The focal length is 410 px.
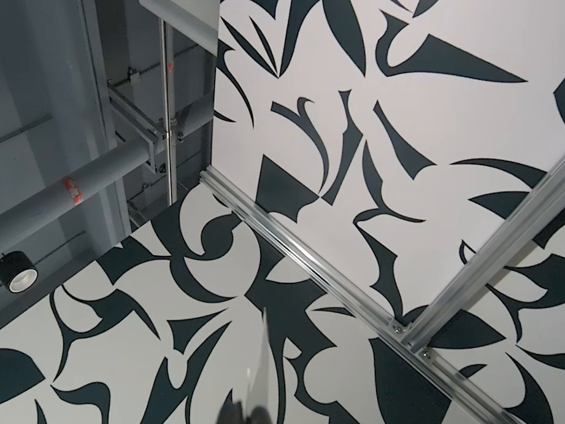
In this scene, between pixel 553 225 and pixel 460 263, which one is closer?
pixel 553 225

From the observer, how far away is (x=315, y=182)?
0.748 m

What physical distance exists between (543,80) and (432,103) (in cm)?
12.1

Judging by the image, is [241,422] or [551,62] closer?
[241,422]

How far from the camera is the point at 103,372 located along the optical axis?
660mm

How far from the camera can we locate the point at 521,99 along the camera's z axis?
0.464 metres

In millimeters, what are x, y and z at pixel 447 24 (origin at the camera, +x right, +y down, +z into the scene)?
(185, -198, 467)

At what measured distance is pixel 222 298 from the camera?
0.772m

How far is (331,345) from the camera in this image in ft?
2.513

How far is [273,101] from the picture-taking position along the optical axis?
27.90 inches

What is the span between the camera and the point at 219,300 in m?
0.769

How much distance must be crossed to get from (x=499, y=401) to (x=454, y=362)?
84mm

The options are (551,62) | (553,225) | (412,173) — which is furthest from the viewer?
(412,173)

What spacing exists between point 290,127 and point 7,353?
0.575 metres

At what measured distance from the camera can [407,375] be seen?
765mm

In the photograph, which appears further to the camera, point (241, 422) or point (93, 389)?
point (93, 389)

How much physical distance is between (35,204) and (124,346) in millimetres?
1362

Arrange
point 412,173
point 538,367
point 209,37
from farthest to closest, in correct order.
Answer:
1. point 209,37
2. point 538,367
3. point 412,173

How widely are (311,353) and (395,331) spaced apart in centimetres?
16.2

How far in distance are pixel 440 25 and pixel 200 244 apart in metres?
0.561

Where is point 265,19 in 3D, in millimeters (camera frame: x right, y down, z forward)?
(-29, -280, 625)

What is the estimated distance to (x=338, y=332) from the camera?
78.3cm

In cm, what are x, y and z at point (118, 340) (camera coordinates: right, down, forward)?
(-27.9, 20.0, 69.2)
